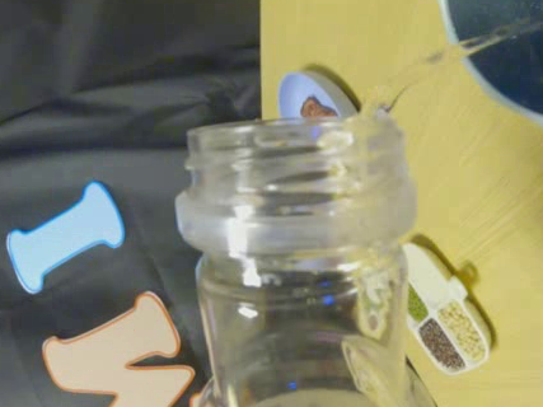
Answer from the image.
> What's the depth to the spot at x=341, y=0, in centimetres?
About 43.1 cm
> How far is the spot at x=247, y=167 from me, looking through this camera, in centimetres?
About 7.4 cm
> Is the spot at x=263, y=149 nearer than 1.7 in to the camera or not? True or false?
False
